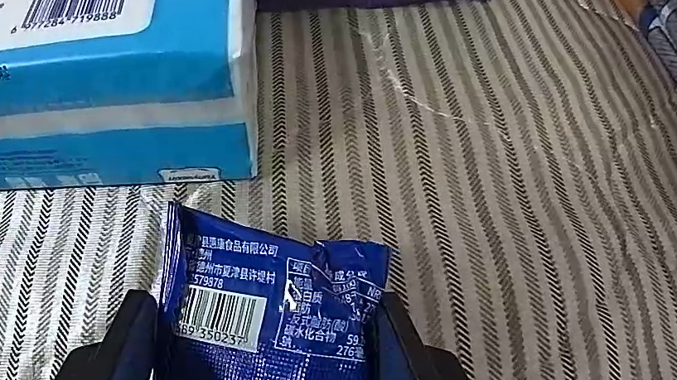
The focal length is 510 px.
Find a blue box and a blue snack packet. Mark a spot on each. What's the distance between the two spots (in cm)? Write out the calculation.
Blue box: at (84, 49), depth ≈ 11.7 cm
Blue snack packet: at (263, 329), depth ≈ 10.2 cm
Difference across the image ≈ 7.6 cm
Depth difference = 11.7 - 10.2 = 1.5 cm
Straight-line distance = √(difference across the image² + depth difference²) = √(7.6² + 1.5²) = 7.7 cm
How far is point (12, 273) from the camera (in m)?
0.146
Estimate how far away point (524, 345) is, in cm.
12.3
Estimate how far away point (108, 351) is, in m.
0.090
